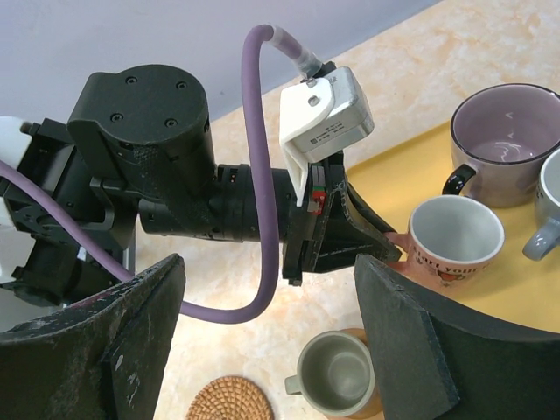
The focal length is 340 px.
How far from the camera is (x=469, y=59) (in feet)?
1.48

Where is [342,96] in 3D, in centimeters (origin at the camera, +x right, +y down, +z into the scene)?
(3.1, -5.7, 16.9)

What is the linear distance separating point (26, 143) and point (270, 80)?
475mm

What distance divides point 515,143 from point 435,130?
8.8cm

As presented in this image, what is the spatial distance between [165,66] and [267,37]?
6.5 centimetres

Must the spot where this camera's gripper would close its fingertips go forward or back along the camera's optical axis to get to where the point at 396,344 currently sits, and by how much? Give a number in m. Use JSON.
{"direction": "back", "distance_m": 0.050}

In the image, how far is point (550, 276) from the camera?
0.993ft

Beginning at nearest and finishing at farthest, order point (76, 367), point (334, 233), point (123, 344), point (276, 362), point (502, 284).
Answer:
point (76, 367) < point (123, 344) < point (334, 233) < point (502, 284) < point (276, 362)

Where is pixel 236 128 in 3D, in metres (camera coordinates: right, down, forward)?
(-0.072, -0.142, 0.575)

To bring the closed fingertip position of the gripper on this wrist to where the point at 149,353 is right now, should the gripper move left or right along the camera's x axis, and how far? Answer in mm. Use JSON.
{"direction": "left", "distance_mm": 36}

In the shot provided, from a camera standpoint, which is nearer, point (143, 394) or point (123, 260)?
point (143, 394)

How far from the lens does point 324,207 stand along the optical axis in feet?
0.71

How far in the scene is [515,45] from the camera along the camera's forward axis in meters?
0.43

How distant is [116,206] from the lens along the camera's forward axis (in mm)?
224

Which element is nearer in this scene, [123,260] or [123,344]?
[123,344]

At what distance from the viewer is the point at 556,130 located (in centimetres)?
29.3

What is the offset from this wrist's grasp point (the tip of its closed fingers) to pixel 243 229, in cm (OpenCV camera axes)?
(-2.1, -0.9, 8.8)

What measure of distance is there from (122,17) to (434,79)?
1.516 ft

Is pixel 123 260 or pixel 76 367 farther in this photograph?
pixel 123 260

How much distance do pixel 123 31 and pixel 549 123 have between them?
1.863 feet

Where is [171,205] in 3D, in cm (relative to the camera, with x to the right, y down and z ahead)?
(-6.4, -0.5, 20.5)

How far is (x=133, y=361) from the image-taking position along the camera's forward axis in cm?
9.2

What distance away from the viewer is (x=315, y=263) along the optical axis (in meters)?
0.27

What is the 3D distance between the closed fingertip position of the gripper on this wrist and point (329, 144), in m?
0.07

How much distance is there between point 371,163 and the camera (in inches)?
16.92

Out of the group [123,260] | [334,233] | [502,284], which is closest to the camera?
[334,233]

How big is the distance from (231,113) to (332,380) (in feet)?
1.49
